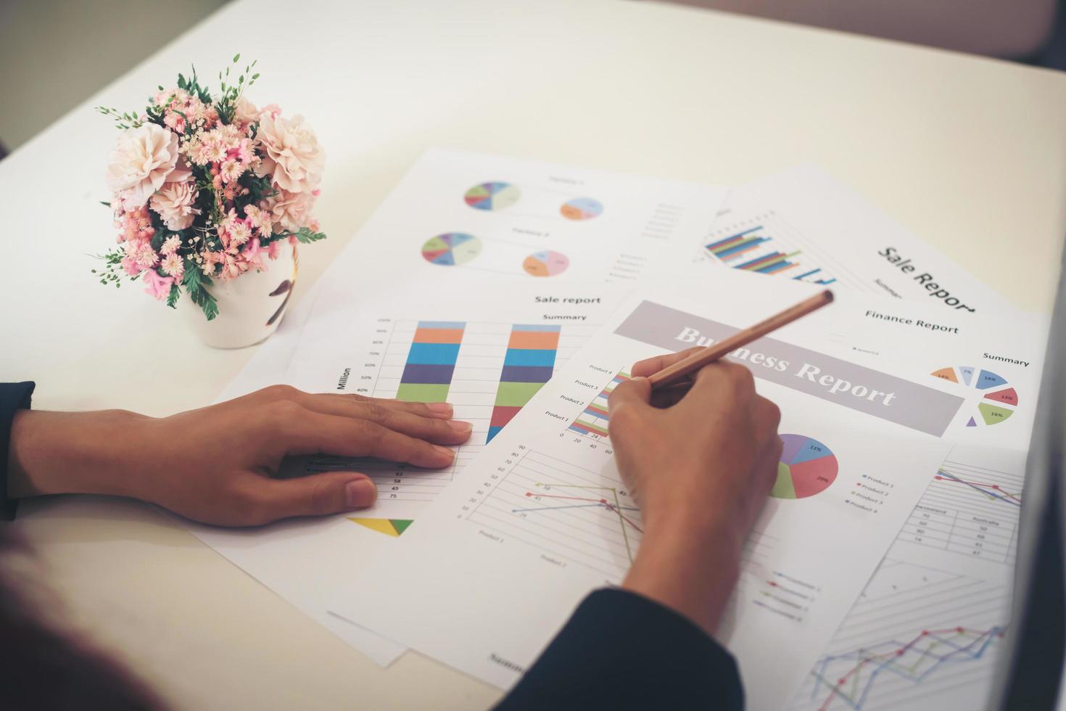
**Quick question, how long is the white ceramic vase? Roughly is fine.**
9 centimetres

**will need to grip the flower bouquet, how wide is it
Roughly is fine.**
14 centimetres

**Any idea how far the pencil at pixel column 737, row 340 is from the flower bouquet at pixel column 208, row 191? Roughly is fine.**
35 centimetres

